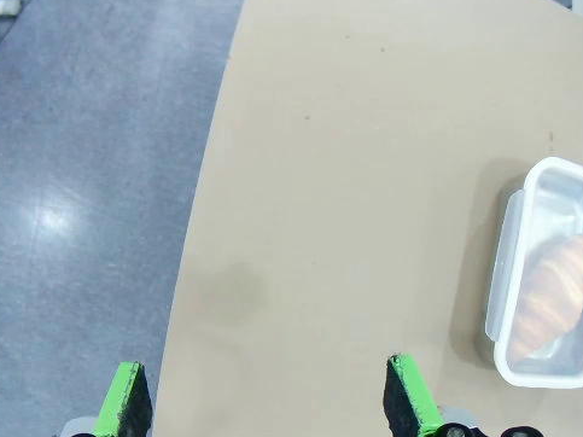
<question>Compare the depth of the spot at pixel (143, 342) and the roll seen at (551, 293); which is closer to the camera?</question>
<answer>the roll seen at (551, 293)</answer>
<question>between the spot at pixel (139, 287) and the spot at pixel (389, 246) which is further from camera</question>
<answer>the spot at pixel (139, 287)</answer>
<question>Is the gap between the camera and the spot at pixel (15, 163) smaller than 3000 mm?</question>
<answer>yes</answer>
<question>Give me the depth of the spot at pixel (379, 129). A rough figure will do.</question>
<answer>368 mm</answer>
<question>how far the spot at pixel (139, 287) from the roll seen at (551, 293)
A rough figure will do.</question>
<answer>1047 mm</answer>
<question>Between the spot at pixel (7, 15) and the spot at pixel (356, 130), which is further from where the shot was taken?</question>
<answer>the spot at pixel (7, 15)</answer>
